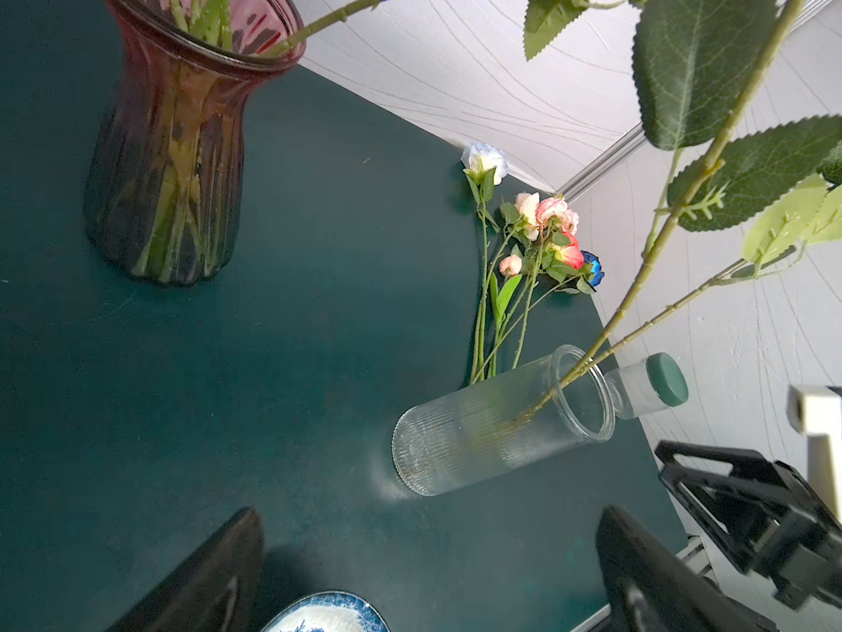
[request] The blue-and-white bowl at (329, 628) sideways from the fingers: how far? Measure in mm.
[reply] Left by 71 millimeters
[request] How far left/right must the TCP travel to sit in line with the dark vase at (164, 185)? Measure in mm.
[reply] Left by 174 millimeters
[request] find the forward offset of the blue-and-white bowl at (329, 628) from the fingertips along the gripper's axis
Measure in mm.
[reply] 81 millimeters
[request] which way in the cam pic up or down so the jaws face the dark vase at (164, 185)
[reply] Up
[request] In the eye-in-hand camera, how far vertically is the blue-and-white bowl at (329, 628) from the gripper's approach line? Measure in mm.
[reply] Down by 214 millimeters
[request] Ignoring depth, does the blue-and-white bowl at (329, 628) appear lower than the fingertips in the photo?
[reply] Yes
